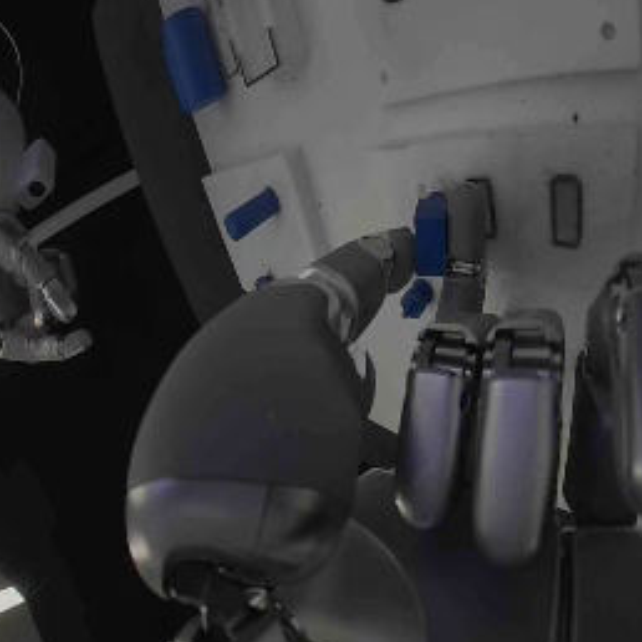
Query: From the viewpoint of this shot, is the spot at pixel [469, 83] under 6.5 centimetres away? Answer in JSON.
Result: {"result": false}
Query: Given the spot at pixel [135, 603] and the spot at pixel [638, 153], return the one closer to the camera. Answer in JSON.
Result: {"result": "spot at pixel [638, 153]"}
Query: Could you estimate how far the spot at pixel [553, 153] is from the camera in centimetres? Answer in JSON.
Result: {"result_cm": 9}
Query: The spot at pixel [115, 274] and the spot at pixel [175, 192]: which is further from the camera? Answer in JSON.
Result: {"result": "spot at pixel [115, 274]"}
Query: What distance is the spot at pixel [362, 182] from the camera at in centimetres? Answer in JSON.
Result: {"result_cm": 18}
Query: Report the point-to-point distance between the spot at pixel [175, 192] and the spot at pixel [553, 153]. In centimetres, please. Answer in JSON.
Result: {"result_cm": 48}
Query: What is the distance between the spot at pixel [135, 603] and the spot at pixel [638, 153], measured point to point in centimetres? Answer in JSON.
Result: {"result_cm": 188}
